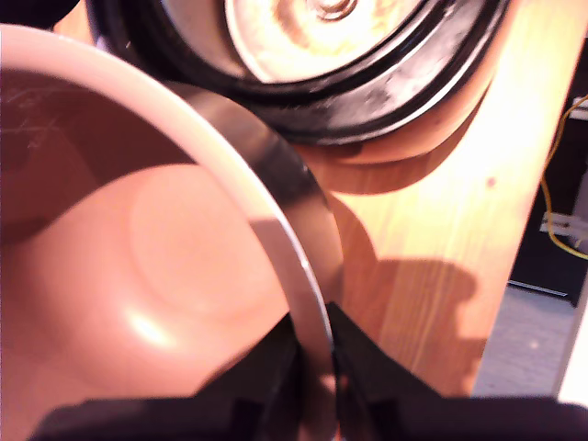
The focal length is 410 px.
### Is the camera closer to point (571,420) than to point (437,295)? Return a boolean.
true

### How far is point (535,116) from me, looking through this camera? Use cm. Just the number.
34.2

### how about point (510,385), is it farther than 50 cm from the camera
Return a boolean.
true

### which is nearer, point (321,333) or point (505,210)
point (321,333)

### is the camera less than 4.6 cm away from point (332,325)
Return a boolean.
false

